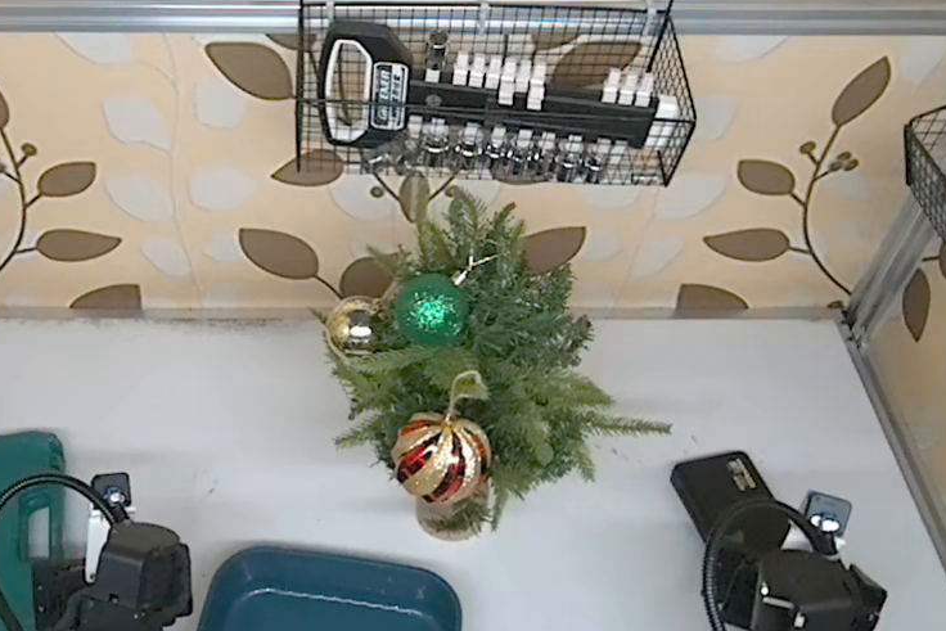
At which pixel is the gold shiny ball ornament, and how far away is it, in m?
(355, 327), 0.798 m
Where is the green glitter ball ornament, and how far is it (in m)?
(433, 310), 0.718 m
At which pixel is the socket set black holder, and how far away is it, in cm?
(369, 93), 86.8 cm
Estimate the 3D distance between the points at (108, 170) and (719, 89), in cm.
68.1
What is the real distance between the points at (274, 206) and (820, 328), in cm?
72.8
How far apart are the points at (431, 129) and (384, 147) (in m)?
0.05
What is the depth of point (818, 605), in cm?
67.8
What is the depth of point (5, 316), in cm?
124.7
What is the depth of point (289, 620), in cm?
95.4
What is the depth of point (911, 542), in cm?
102.9
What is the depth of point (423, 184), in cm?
112.5
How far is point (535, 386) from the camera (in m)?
0.80
